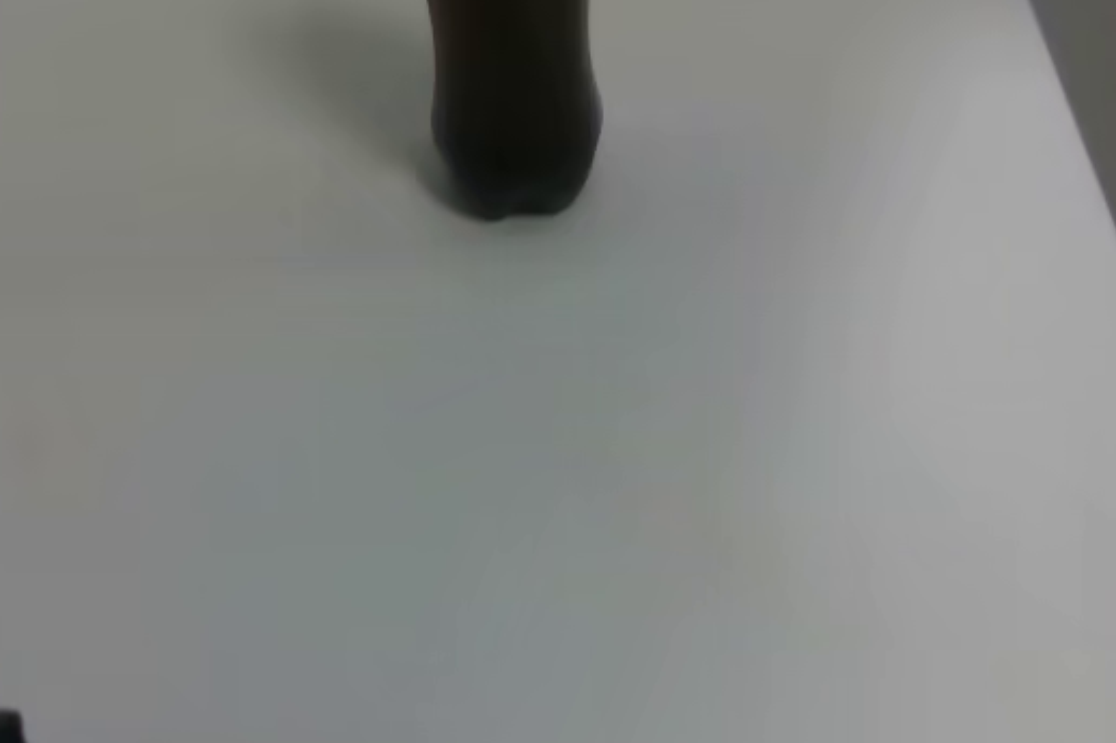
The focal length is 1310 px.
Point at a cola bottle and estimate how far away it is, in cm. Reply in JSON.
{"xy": [513, 91], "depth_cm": 44.8}
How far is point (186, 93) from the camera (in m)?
0.545
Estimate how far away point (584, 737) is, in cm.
38.6
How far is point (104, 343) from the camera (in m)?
0.471
